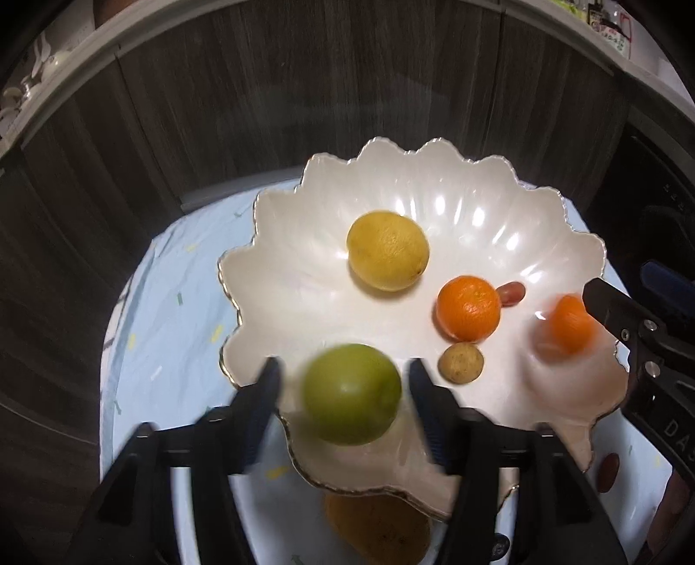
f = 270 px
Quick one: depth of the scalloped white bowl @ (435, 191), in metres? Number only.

0.224

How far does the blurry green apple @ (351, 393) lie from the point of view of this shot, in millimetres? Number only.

82

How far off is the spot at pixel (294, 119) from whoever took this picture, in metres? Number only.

0.336

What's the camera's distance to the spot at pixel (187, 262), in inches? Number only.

9.1

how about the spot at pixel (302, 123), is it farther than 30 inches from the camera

nope

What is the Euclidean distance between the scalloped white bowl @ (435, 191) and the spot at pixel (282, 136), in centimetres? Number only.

27.2

